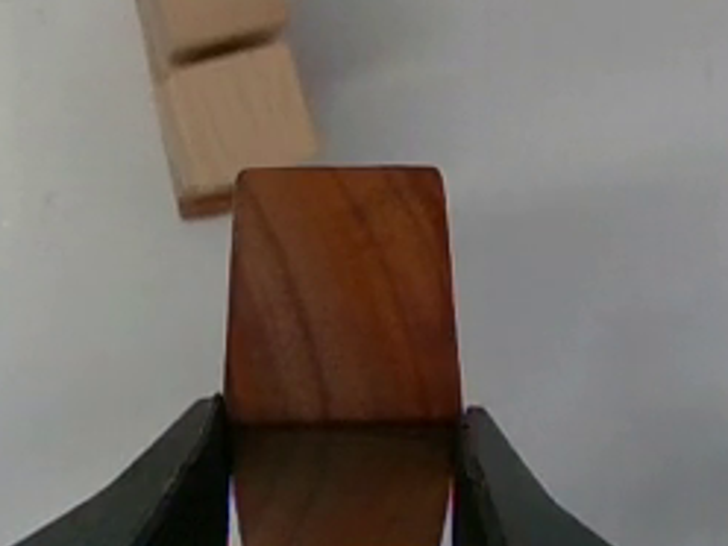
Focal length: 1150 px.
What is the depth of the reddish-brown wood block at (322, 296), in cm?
15.5
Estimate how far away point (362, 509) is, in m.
0.10
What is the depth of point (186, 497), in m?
0.11
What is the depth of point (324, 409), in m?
0.15
